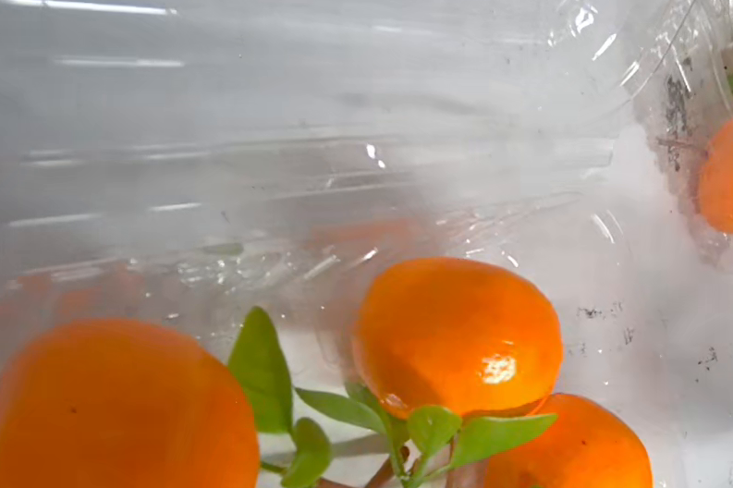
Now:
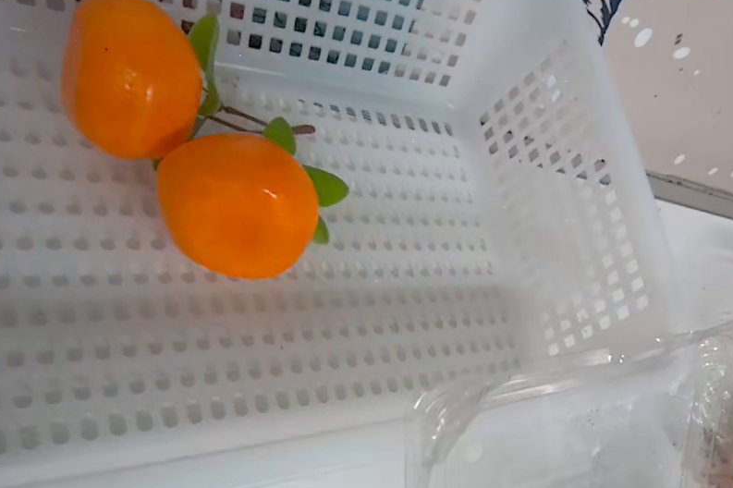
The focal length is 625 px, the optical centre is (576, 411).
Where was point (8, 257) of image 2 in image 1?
out of view
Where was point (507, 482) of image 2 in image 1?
[331, 31]
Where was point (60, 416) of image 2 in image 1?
out of view
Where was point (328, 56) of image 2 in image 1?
out of view
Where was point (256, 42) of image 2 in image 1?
out of view
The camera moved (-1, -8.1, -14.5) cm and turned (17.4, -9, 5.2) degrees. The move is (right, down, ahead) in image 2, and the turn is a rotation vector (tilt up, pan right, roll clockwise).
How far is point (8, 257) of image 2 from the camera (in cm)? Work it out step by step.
Same point in image 1: out of view, so can't triangulate
Depth ≈ 25.7 cm
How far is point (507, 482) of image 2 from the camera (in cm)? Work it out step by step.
Same point in image 1: (331, 31)
Lens distortion: small, but non-square pixels can throw off triangulation
Depth ≈ 37.7 cm
